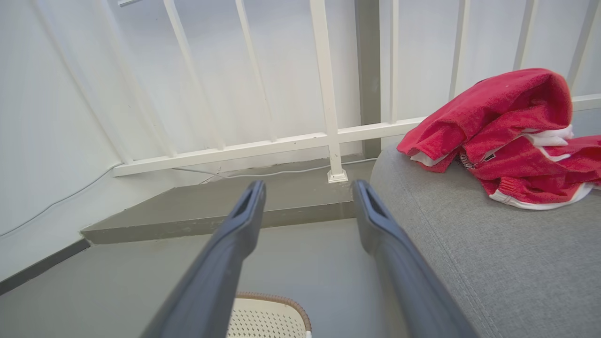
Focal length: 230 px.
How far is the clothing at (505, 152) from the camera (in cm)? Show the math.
Real size ≈ 16.6 cm
Edge pixels: (465, 91), (542, 209)
Apparent size = √((542 - 465)² + (209 - 91)²) = 141 px
Distance from the camera = focal length · real size / apparent size = 230 · 16.6 / 141 = 27.1 cm
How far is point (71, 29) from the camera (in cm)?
67.7
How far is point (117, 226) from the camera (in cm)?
85.1
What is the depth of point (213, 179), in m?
1.045
